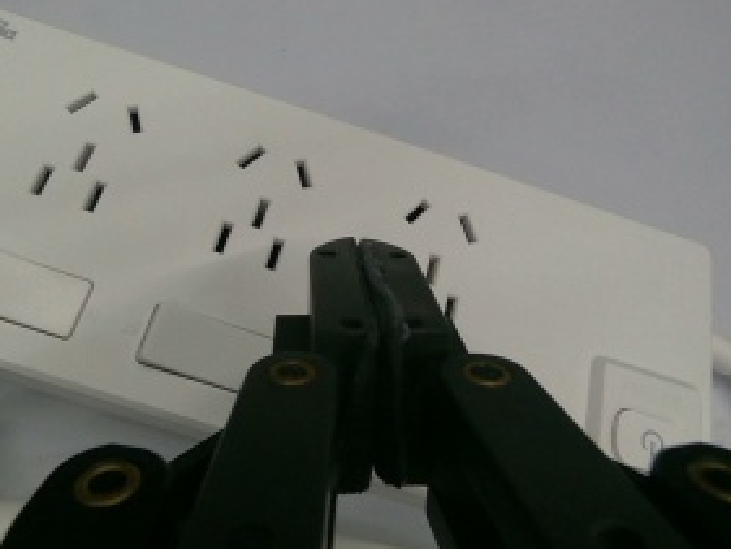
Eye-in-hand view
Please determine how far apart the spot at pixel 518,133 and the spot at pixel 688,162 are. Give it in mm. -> approx. 62 millimeters
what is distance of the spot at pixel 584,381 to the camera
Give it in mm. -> approx. 139 millimeters
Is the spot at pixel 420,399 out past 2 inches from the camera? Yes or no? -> yes
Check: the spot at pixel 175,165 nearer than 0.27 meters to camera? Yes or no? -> yes
